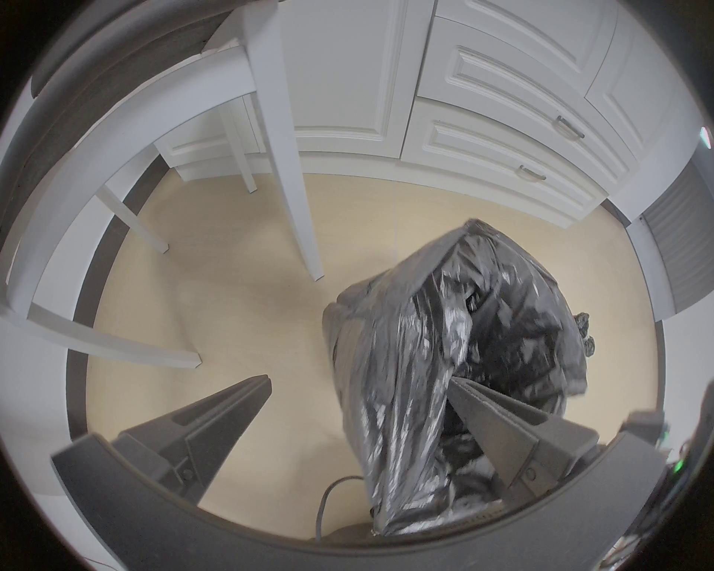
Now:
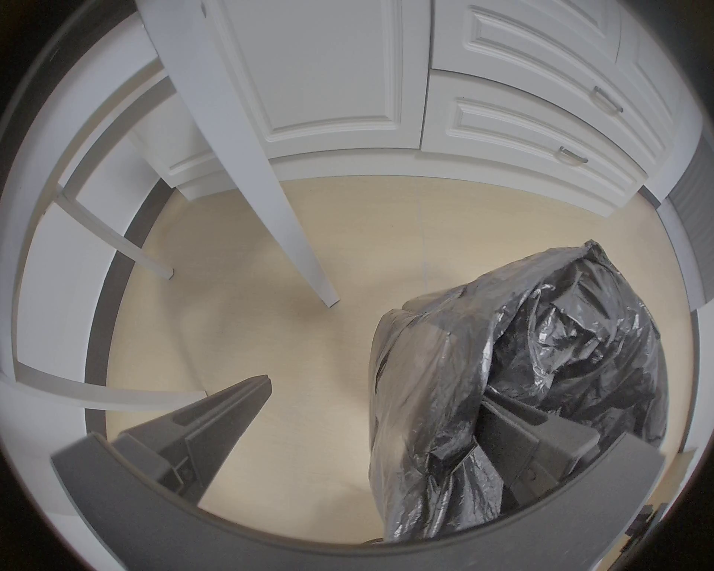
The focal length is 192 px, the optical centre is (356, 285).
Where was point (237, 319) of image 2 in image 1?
[232, 288]
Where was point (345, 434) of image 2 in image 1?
[325, 386]
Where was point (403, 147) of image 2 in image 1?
[386, 156]
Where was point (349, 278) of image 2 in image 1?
[332, 258]
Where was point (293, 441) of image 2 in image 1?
[279, 395]
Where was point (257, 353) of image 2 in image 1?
[250, 317]
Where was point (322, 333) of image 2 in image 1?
[308, 301]
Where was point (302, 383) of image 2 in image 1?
[290, 342]
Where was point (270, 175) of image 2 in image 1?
[300, 172]
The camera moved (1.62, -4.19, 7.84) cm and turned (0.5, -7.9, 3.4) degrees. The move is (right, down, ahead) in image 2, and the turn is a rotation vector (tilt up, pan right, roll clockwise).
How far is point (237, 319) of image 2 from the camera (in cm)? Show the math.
Same point in image 1: (232, 288)
Lens distortion: too large to triangulate
Estimated depth ≈ 34.9 cm
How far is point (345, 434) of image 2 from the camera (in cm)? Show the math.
Same point in image 1: (325, 386)
Lens distortion: too large to triangulate
Estimated depth ≈ 25.8 cm
